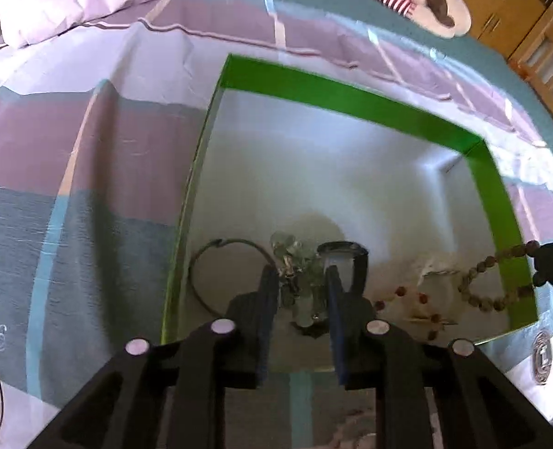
What depth does the camera see the spot at [362, 365] at (m)? Number only.
0.067
depth of the spot at [392, 45]
(in m) Number only.
0.439
Along the viewing direction, how far away is the spot at [259, 348] (m)? Number only.
0.075
Tell me if the spot at [217, 331] is nearer to the camera than 0.2m.
Yes
quick check: the spot at [485, 37] or the spot at [361, 357] closer to cam?
spot at [361, 357]
